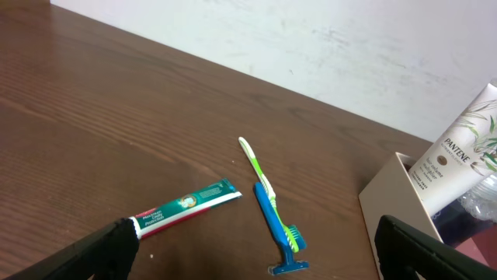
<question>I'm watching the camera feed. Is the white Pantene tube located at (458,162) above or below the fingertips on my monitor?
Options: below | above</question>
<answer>above</answer>
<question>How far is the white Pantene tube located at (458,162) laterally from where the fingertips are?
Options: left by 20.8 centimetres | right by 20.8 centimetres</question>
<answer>right by 20.8 centimetres</answer>
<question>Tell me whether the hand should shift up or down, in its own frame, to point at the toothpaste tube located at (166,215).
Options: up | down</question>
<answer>down</answer>
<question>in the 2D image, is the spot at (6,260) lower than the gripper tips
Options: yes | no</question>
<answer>yes</answer>
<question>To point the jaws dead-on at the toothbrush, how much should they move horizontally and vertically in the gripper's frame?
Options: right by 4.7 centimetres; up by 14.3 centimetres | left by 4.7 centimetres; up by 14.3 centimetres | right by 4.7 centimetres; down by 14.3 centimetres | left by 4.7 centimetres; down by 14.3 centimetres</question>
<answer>right by 4.7 centimetres; down by 14.3 centimetres</answer>
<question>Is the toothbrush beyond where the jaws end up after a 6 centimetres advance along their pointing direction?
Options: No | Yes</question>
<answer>Yes</answer>
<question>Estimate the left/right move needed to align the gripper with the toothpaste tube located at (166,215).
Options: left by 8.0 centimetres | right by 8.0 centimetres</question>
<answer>left by 8.0 centimetres</answer>
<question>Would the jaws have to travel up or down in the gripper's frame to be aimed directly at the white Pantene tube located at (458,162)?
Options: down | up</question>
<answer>down</answer>
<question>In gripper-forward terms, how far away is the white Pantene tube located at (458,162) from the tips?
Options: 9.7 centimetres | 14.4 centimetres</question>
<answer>14.4 centimetres</answer>
